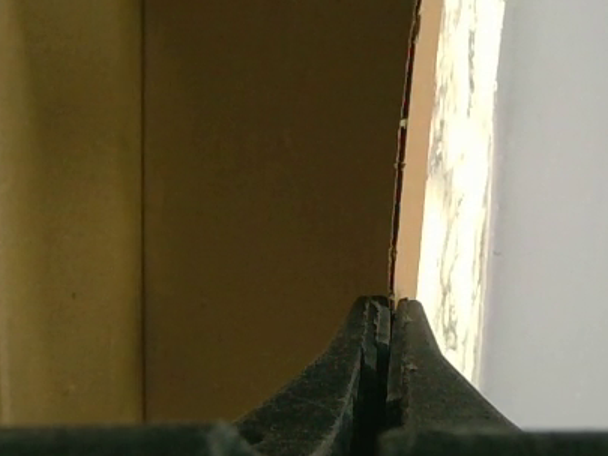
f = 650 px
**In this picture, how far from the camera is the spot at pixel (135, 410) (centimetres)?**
23 cm.

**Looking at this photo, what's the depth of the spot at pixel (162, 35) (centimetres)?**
20 cm.

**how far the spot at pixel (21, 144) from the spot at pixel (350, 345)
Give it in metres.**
0.11 m.

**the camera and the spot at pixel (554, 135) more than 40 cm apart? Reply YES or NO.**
YES.

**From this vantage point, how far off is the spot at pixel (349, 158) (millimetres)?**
187 mm.

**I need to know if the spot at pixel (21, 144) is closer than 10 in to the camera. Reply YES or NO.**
YES.

